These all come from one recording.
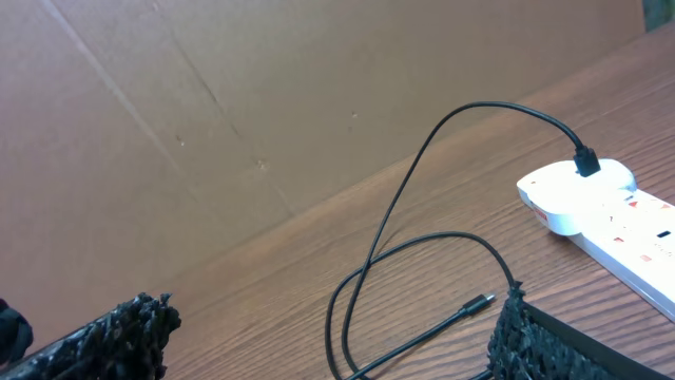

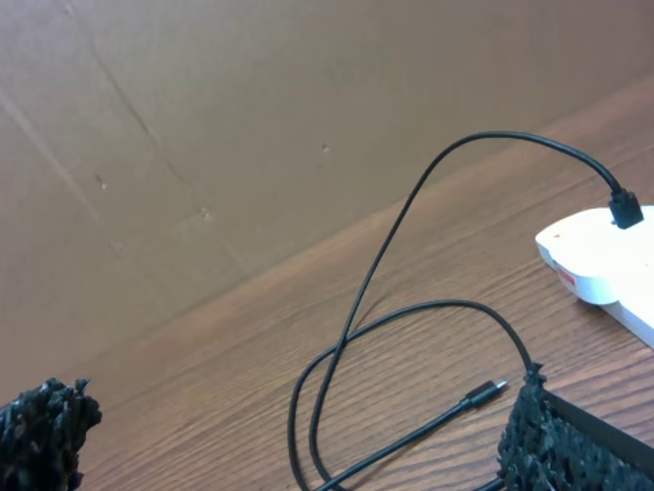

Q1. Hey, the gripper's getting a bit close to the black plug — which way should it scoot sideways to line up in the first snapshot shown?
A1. Right

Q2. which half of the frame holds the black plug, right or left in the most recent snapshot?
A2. Right

